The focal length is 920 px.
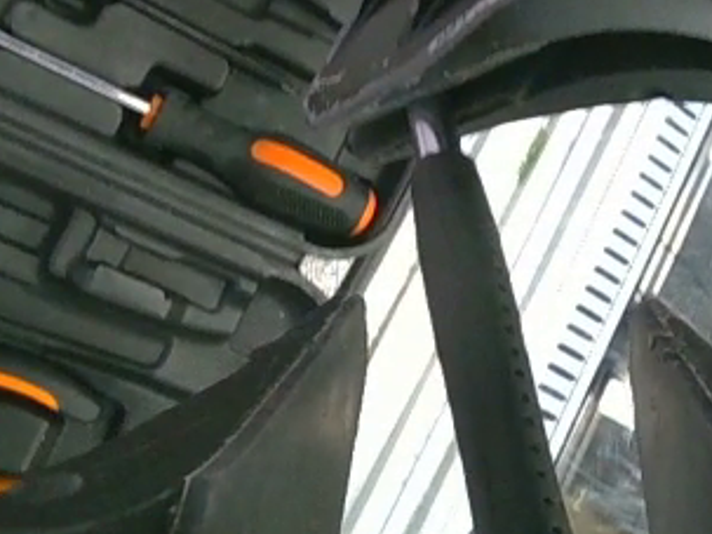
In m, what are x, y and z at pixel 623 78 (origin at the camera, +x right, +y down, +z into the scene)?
(0.053, -0.037, 0.174)

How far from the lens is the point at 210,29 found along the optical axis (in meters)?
0.37

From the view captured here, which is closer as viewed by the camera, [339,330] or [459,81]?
[339,330]

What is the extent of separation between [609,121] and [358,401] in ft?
1.16

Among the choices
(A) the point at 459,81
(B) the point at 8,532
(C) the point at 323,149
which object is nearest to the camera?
(B) the point at 8,532

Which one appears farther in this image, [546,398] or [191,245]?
[546,398]

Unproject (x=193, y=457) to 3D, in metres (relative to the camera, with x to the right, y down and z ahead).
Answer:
(-0.014, 0.017, 0.086)

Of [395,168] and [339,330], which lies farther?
[395,168]

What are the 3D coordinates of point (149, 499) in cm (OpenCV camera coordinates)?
(-1.5, 1.7, 7.1)

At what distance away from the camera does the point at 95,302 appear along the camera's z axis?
0.38 metres

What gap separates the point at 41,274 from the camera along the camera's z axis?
1.230ft

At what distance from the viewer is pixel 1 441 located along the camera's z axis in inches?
14.29

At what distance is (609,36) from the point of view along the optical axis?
0.17 m

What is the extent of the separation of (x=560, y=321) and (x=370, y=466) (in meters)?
0.12

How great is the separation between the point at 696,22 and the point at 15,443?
12.08 inches

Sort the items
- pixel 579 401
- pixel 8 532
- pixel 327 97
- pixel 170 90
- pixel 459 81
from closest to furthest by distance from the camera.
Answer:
pixel 8 532, pixel 459 81, pixel 327 97, pixel 170 90, pixel 579 401

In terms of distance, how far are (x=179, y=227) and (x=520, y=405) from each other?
0.780 feet

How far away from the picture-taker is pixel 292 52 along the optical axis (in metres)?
0.38

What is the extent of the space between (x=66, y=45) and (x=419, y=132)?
21.0 cm

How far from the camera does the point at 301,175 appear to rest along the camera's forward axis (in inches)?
14.75

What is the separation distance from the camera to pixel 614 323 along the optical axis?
0.46 meters

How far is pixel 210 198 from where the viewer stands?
1.213 ft

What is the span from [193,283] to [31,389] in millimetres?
68
